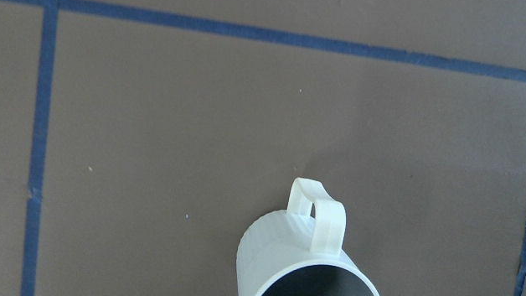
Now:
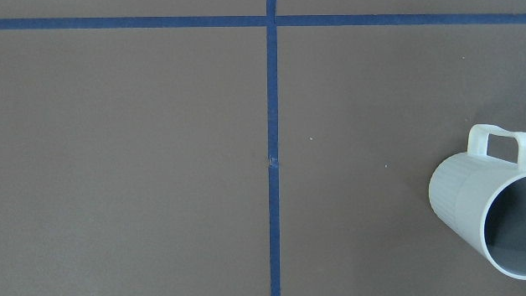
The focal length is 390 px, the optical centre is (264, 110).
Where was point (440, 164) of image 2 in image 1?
[254, 221]
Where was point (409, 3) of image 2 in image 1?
[240, 11]
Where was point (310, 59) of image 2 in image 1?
[99, 61]
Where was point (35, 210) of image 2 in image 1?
out of view
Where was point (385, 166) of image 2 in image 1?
[184, 215]
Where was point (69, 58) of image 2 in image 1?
out of view
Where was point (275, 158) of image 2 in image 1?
[37, 190]
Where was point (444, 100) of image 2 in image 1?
[270, 140]
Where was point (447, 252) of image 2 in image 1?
out of view
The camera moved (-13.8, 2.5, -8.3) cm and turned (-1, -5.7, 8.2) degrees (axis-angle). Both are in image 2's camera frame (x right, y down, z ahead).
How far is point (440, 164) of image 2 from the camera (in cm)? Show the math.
Same point in image 1: (254, 221)
Lens distortion: small
Without the rotation = (254, 221) rotated by (1, 5.7, -8.2) degrees = (308, 212)
Disparity in x = 308 − 440 = -132 px
Pixels from centre = 308 − 264 = 44 px
Depth = (focal length × move right − pixels from centre × move ahead) ÷ disparity = (390 × (-13.8) − 44 × (-8.3)) ÷ (-132) = (-5382 − (-365.2)) ÷ (-132) = -5016.8 ÷ (-132) = 38.0 cm
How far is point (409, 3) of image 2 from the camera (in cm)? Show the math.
Same point in image 1: (240, 11)
Lens distortion: small
Without the rotation = (240, 11) rotated by (1, 5.7, -8.2) degrees = (264, 6)
Disparity in x = 264 − 409 = -145 px
Pixels from centre = 264 − 264 = 0 px
Depth = (focal length × move right − pixels from centre × move ahead) ÷ disparity = (390 × (-13.8) − 0 × (-8.3)) ÷ (-145) = (-5382 − 0) ÷ (-145) = -5382 ÷ (-145) = 37.1 cm
